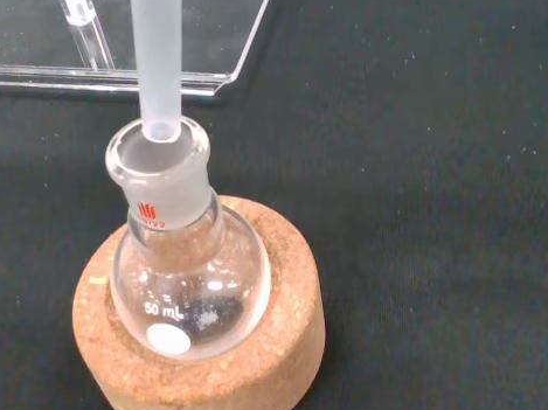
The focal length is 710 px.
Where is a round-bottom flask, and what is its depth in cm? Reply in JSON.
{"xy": [191, 273], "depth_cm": 19.8}
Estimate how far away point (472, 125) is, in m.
0.296
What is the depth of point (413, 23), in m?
0.353
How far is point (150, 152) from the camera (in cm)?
18.0
